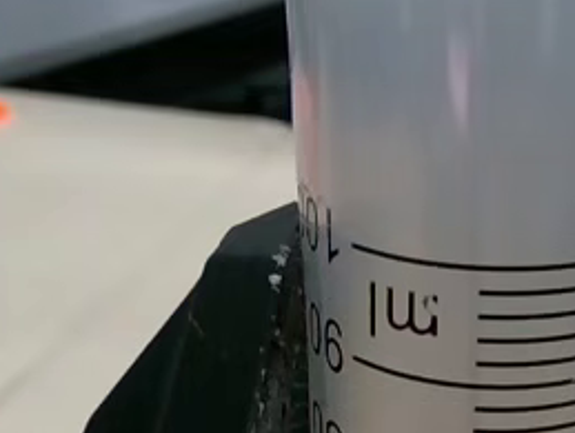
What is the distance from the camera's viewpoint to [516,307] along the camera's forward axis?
7.2 centimetres

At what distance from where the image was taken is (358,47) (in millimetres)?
71

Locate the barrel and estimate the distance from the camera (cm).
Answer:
(473, 358), 7.3 cm

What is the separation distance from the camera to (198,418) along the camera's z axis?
6.6 centimetres

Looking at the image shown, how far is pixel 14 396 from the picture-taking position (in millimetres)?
379

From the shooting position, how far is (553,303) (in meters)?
0.072

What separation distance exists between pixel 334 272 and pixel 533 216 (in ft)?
0.062

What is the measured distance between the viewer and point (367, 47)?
7.1 cm

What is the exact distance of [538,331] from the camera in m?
0.072

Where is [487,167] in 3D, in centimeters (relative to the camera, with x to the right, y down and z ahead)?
(1.6, -0.4, 6.9)

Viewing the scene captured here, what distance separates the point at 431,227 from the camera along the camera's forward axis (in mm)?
72

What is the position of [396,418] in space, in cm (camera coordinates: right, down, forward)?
(1.0, 1.8, 7.8)

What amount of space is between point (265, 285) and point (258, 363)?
1.0cm
